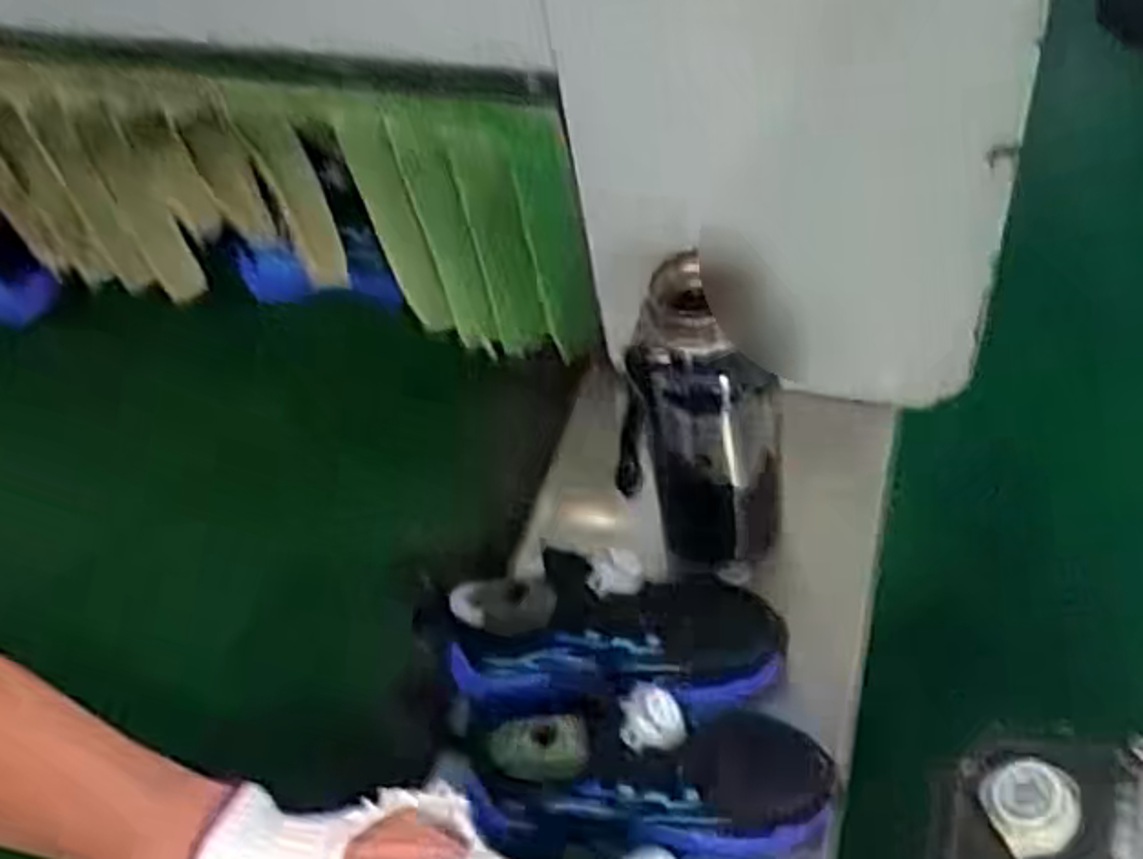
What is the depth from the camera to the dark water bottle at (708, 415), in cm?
65.1
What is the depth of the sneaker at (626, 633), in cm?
65.0
